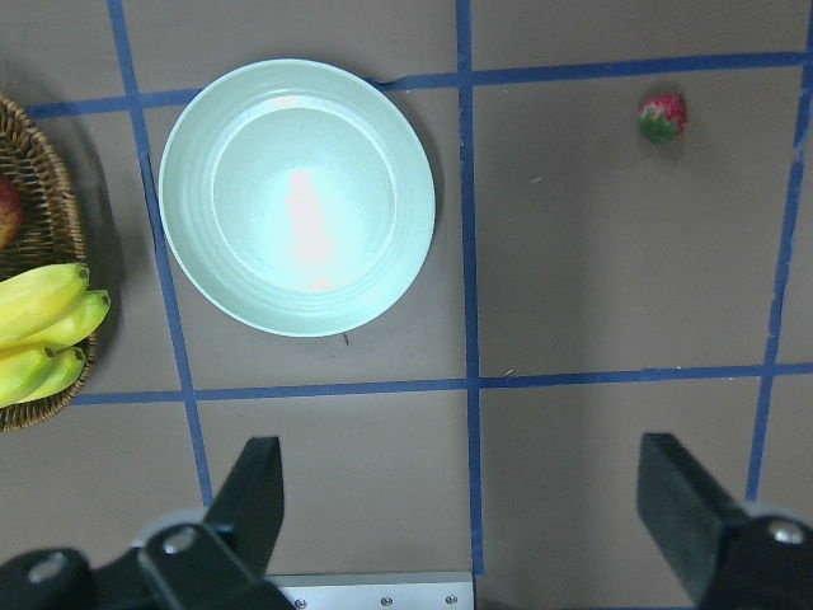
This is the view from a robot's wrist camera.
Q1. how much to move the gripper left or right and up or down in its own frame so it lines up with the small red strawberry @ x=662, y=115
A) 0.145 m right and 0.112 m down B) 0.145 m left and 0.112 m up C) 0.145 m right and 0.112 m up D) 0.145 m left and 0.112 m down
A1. C

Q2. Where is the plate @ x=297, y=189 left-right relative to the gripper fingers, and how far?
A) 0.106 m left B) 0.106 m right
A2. A

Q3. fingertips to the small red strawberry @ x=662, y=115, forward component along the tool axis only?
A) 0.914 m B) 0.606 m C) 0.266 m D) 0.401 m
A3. C

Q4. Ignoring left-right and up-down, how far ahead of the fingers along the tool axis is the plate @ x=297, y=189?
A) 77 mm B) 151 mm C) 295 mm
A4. C

